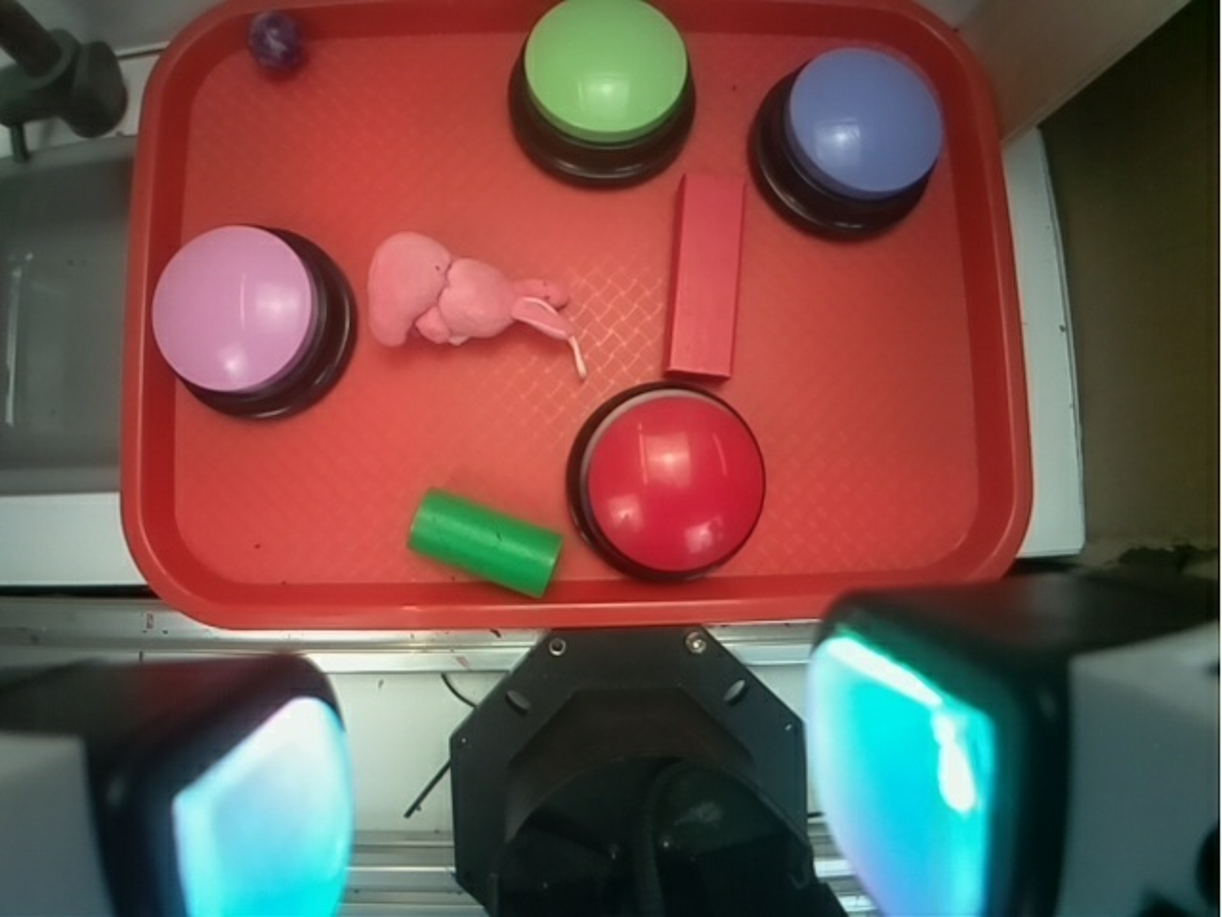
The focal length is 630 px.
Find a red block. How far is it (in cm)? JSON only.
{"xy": [705, 274], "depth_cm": 27.6}
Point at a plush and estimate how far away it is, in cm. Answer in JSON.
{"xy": [461, 302], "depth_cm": 25.2}
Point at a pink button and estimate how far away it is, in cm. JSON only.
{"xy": [247, 318], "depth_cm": 25.3}
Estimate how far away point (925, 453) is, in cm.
28.9
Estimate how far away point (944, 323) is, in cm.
29.3
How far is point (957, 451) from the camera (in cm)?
29.0
